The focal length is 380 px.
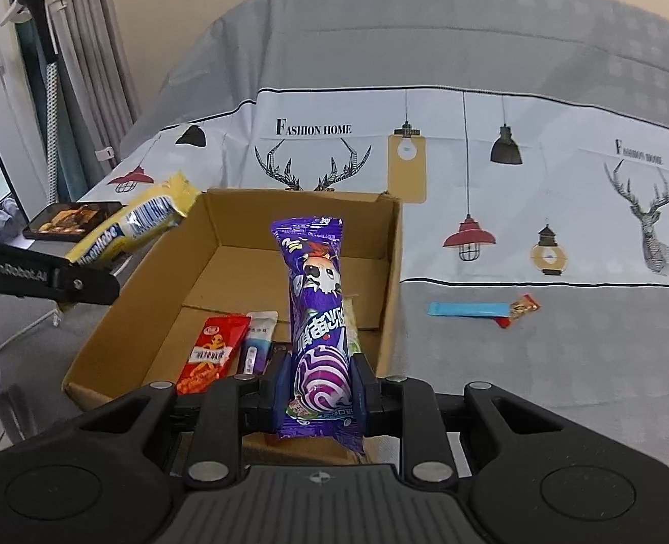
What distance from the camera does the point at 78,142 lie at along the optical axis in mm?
769

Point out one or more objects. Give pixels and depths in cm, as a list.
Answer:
- purple candy pack (320,318): 14.7 cm
- small red wrapper (524,307): 47.6 cm
- blue stick packet (468,308): 49.2 cm

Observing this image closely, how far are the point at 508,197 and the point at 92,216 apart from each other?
60.2 centimetres

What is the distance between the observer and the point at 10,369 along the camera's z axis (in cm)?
26.7

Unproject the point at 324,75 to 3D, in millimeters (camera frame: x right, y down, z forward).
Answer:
(-16, -340, 600)

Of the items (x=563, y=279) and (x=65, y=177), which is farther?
(x=65, y=177)

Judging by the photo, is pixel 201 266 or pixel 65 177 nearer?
pixel 201 266

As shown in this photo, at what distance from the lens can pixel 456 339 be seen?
461mm

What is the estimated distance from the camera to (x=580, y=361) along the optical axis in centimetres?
40.4

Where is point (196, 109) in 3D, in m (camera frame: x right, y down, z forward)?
(-0.277, -0.329, 0.687)

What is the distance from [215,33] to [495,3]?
55.5 cm

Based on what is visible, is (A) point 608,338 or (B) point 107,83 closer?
(A) point 608,338

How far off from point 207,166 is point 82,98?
46.4cm

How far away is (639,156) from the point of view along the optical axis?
515mm

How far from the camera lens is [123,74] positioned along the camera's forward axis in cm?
88.7

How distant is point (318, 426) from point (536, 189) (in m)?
0.569

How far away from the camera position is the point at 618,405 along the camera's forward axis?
1.134 feet

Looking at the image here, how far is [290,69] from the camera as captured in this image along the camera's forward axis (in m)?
0.608
